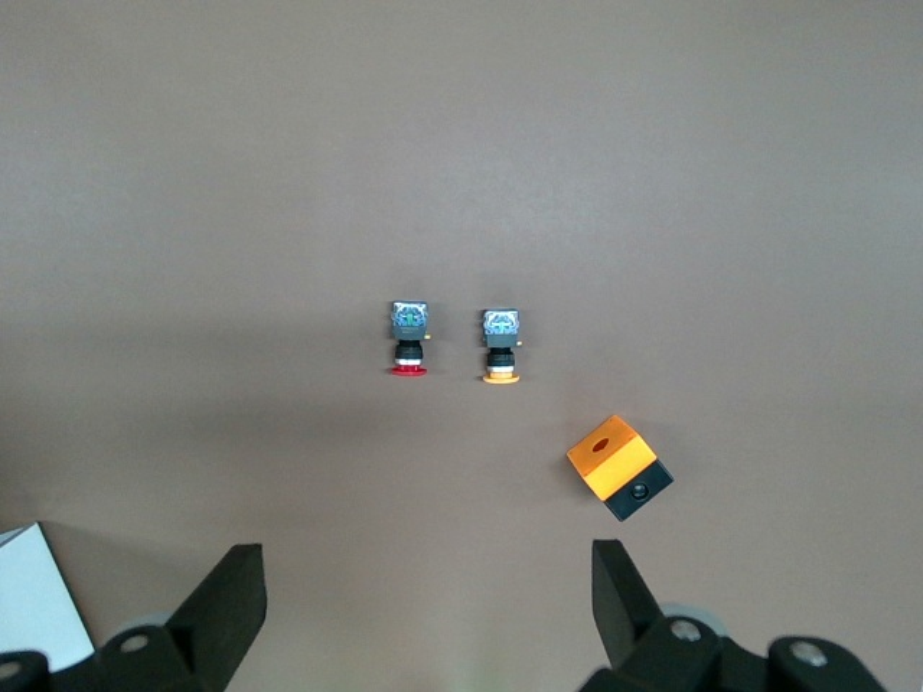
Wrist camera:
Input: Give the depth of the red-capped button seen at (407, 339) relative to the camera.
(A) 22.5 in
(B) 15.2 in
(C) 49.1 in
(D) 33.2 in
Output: (A)
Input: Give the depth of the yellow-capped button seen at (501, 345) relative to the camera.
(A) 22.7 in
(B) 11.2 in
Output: (A)
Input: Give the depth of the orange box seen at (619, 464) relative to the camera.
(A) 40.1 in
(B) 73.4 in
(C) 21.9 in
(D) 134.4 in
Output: (C)
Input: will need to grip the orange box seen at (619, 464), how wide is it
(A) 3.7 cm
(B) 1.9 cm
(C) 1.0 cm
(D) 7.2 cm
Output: (D)
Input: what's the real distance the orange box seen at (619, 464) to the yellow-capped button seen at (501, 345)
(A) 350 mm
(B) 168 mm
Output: (B)
